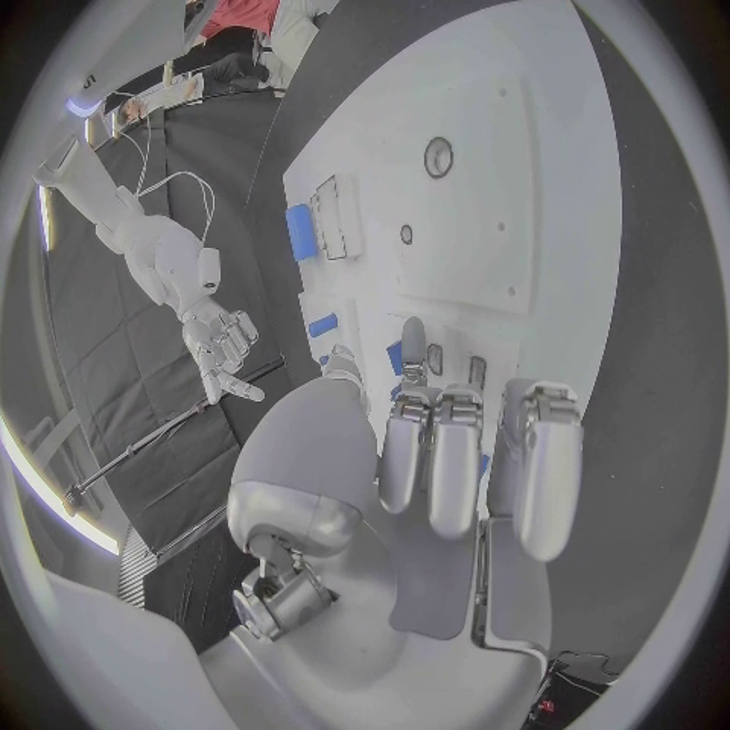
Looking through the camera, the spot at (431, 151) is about 10 centimetres away.
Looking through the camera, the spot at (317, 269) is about 29 centimetres away.
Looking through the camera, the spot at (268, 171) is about 32 centimetres away.
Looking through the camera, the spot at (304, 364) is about 51 centimetres away.
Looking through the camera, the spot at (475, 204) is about 10 centimetres away.
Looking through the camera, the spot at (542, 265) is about 9 centimetres away.
